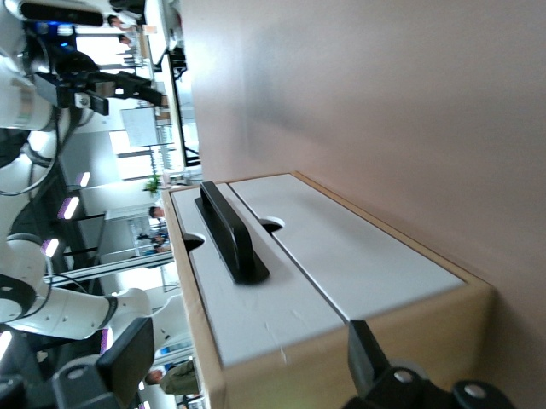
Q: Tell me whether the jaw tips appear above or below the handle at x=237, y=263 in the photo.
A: Below.
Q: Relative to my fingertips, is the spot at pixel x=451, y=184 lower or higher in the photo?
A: Higher.
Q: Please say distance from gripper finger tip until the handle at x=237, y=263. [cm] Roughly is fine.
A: ~9 centimetres.
